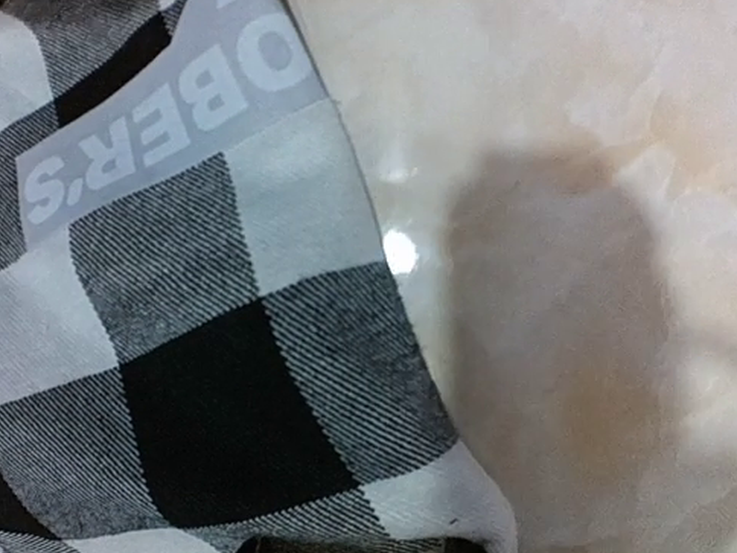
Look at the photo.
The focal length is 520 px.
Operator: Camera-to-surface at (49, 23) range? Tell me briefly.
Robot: Roughly 4.0 inches from the viewpoint.
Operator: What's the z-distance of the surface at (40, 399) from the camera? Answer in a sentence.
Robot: It's 3.7 inches away.
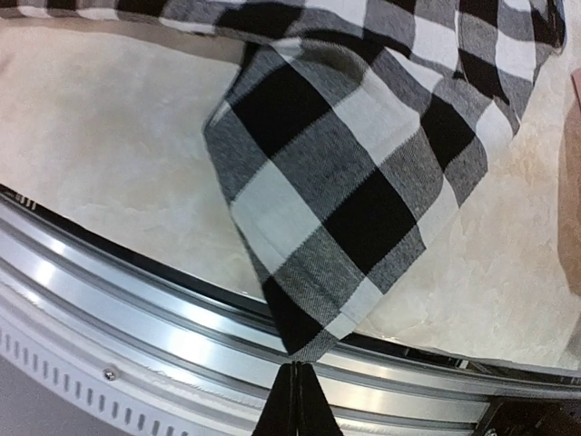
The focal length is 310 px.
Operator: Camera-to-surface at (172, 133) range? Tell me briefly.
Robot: Roughly 6.9 inches from the viewpoint.
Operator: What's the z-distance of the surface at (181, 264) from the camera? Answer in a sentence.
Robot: It's 6.9 inches away.
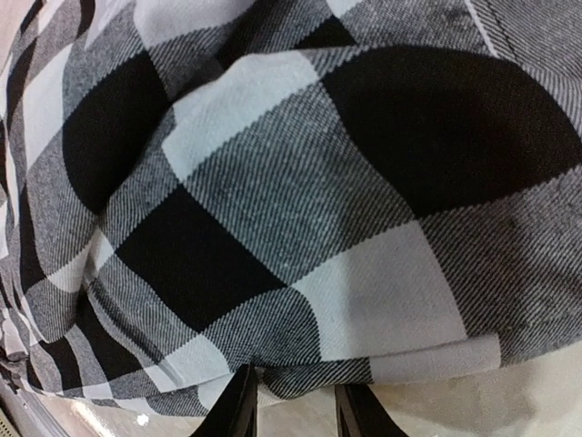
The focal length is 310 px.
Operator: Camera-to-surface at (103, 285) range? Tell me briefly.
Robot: Roughly 3.7 inches from the viewpoint.
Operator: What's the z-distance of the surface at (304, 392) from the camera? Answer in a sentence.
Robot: It's 3.5 inches away.
